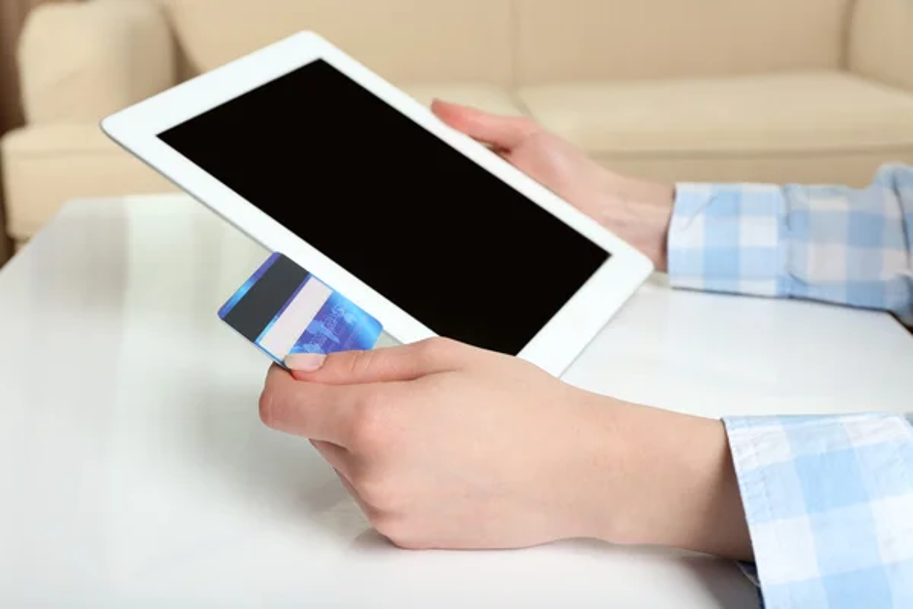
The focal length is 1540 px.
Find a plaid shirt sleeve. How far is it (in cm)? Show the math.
Position in the image: (799, 241)
Endpoints: (668, 238), (912, 244)
Size in the image = √((912 - 668)² + (244 - 238)²) = 244 px
True size ≈ 15.5 cm
Distance from the camera = focal length × true size / size in the image = 1540 × 15.5 / 244 = 97.8 cm
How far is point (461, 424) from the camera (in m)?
0.675
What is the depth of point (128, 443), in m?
0.763
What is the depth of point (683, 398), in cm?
81.7
